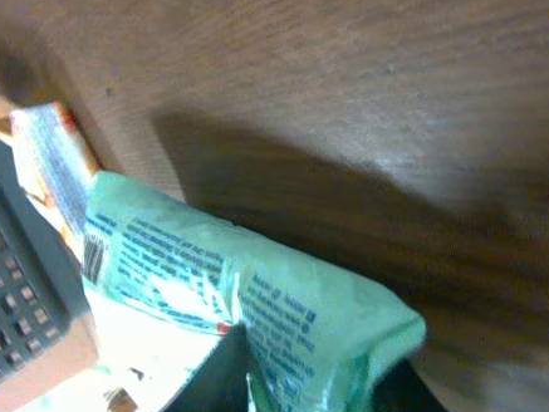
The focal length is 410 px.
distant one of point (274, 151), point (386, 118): point (274, 151)
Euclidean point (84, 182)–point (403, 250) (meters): 0.180
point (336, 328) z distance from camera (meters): 0.073
